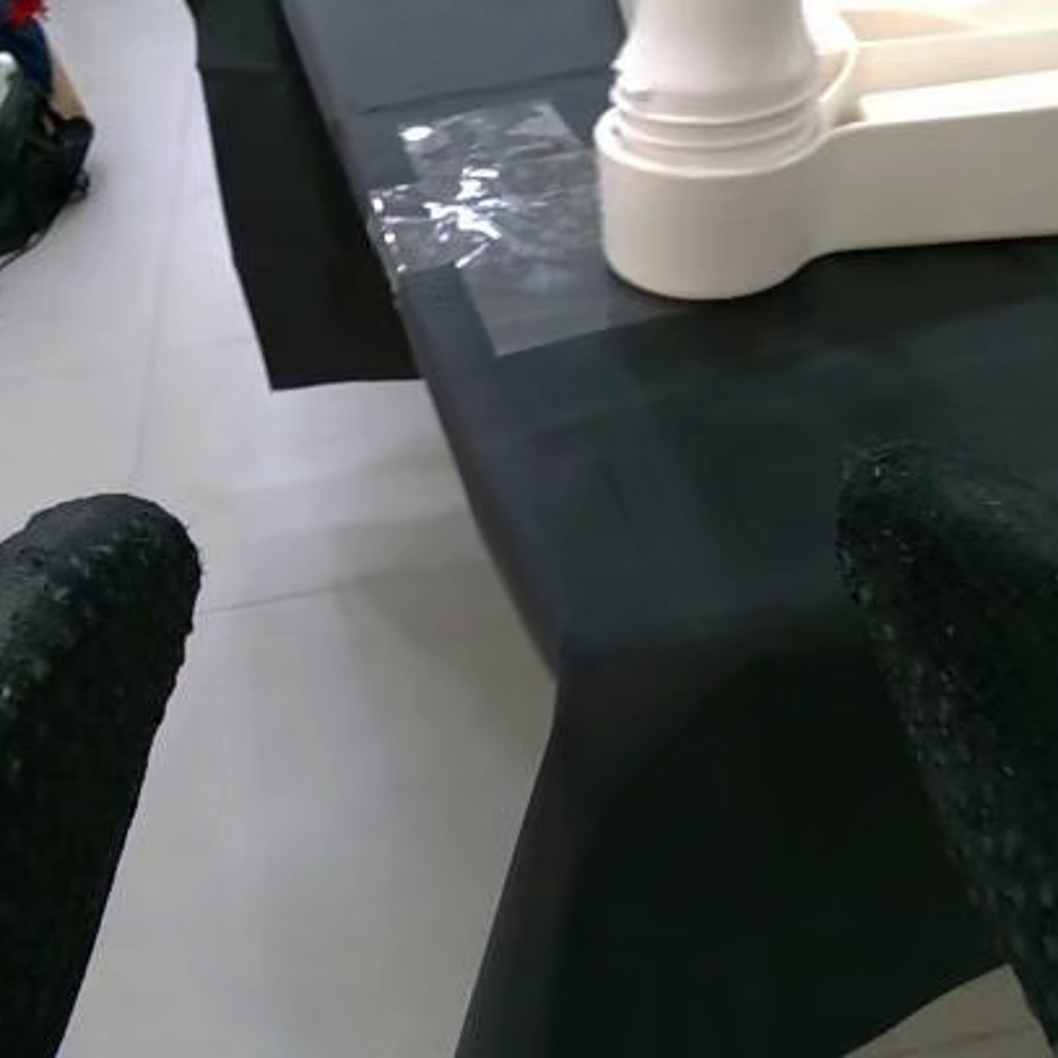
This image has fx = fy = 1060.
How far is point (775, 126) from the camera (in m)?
0.229
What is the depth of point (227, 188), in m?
0.978
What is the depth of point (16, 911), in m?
0.064
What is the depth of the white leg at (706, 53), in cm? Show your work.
True span ≈ 4.0 cm
Edges: (625, 53), (812, 53)
Apparent span = 812 - 625 = 187 px
Distance = focal length * true span / apparent span = 1060 * 4.0 / 187 = 22.7 cm
